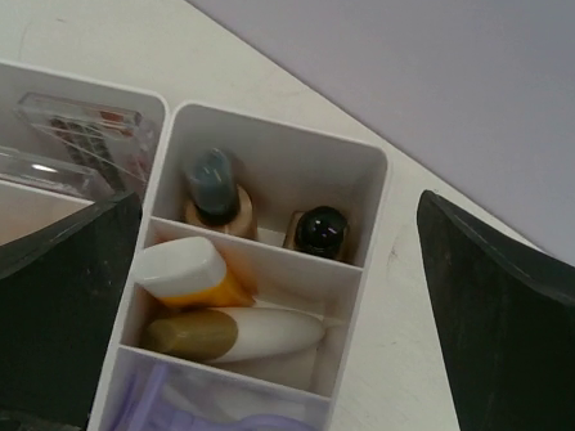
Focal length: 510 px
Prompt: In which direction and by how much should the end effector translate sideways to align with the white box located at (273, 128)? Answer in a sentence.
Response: The TCP must translate sideways to align with the white box located at (273, 128), by 0.5 cm left.

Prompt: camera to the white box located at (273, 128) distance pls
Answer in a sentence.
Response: The z-distance from the camera to the white box located at (273, 128) is 21.8 cm.

